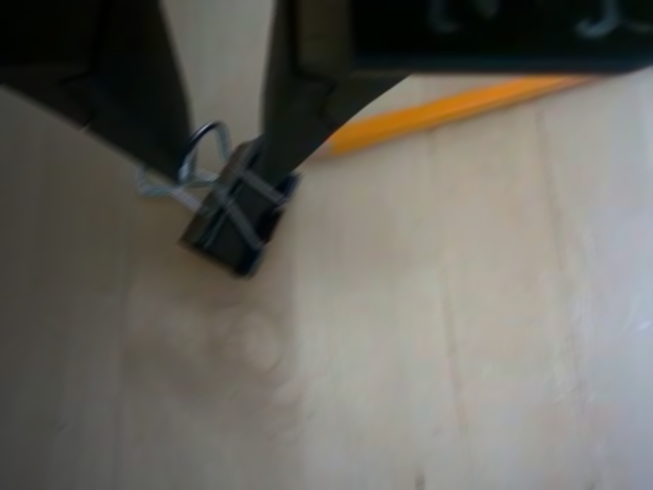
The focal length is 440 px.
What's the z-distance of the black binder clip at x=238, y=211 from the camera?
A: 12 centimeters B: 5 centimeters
A: 12 centimeters
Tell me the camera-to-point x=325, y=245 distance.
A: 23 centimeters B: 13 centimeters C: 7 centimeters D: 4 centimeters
B: 13 centimeters
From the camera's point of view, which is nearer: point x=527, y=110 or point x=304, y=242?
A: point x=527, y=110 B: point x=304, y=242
B: point x=304, y=242
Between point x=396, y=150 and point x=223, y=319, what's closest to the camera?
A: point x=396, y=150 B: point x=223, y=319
B: point x=223, y=319
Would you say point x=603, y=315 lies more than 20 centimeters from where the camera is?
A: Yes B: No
B: No
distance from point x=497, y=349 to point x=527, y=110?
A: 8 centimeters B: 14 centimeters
A: 8 centimeters
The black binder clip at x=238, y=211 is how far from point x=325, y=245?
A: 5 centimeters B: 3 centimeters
B: 3 centimeters
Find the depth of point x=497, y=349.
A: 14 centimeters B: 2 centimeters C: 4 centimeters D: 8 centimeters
A: 14 centimeters
